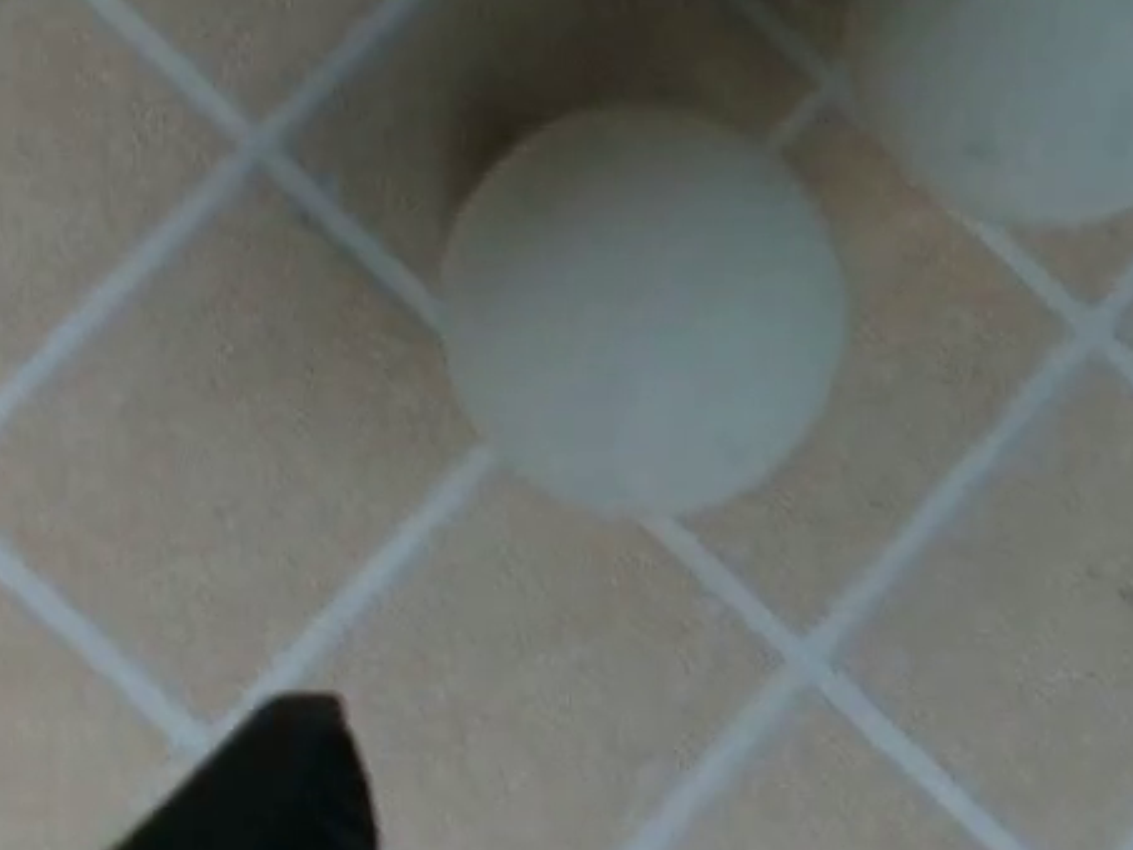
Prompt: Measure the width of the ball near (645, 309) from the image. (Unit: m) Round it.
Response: Just about 0.04 metres.

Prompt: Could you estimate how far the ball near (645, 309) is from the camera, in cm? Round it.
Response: Roughly 21 centimetres.

